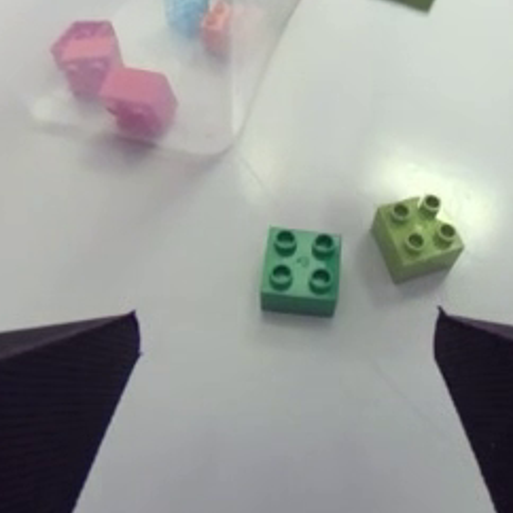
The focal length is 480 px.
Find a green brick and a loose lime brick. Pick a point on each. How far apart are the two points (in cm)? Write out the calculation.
Green brick: pixel (304, 268), depth ≈ 19.8 cm
Loose lime brick: pixel (418, 238), depth ≈ 20.4 cm
Offset across the image ≈ 5.2 cm
Depth offset = 20.4 − 19.8 = 0.6 cm
Distance = √(offset across the image² + depth offset²) = √(5.2² + 0.6²) = 5.2 cm
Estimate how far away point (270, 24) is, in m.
0.269
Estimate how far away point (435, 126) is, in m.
0.270
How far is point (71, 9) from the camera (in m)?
0.203
